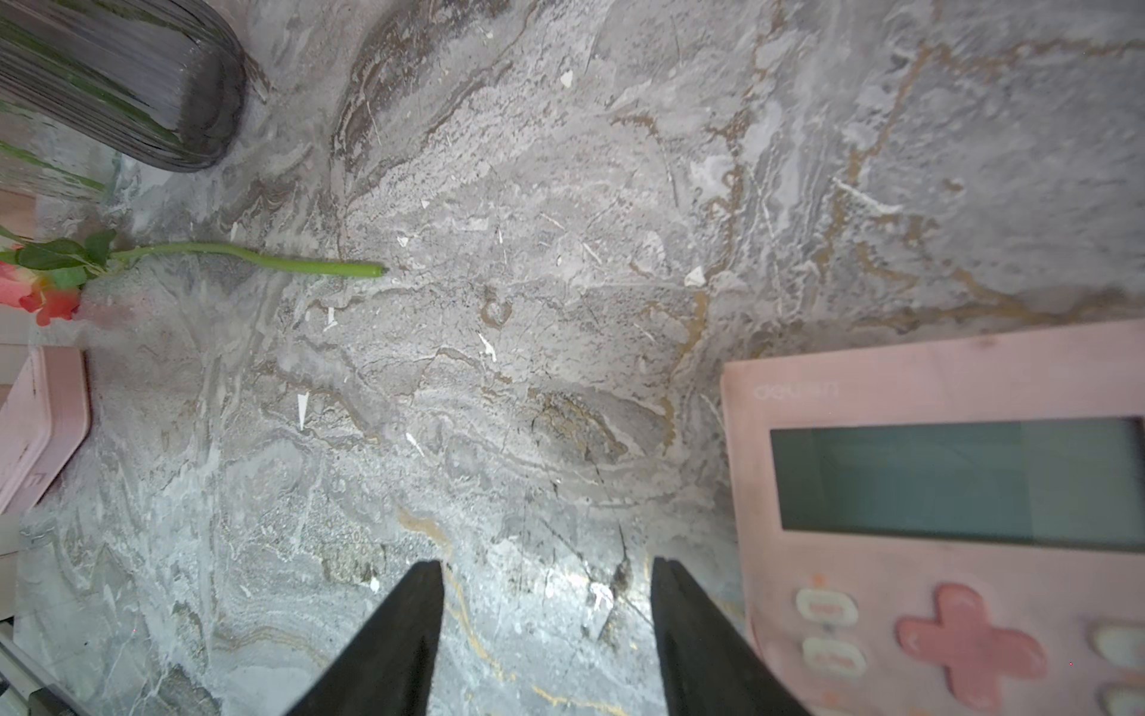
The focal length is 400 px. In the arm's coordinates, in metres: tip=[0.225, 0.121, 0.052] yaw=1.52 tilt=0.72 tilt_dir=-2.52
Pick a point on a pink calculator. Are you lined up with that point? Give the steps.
Pink calculator: at (940, 484)
Going straight down, the gripper lands at: (618, 524)
Gap right in the image ≈ 0.079 m
Gap up in the image ≈ 0.024 m
Image right, in the arm's axes = (cos(yaw), sin(yaw)) = (cos(1.52), sin(1.52)) = (0.051, 0.999)
Image up, in the arm's axes = (-sin(yaw), cos(yaw)) = (-0.999, 0.051)
Move = gap right × image right + gap up × image up = 0.079 × (0.051, 0.999) + 0.024 × (-0.999, 0.051) = (-0.020, 0.080) m
Goal = tip + move = (0.225, 0.121) + (-0.020, 0.080) = (0.205, 0.201) m
Length of the move = √((-0.020)² + 0.080²) = 0.082 m
Lined up (within 0.02 m)? 0.082 ≥ 0.02, so no
